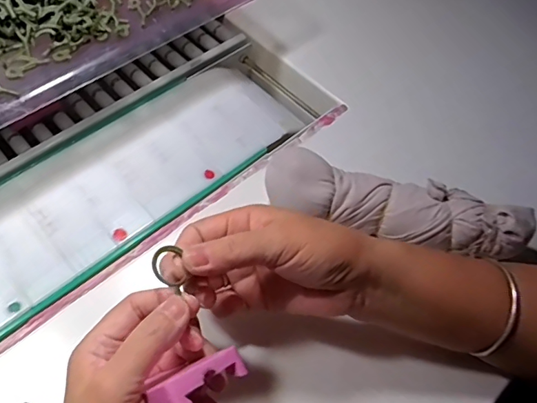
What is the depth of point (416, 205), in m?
0.362
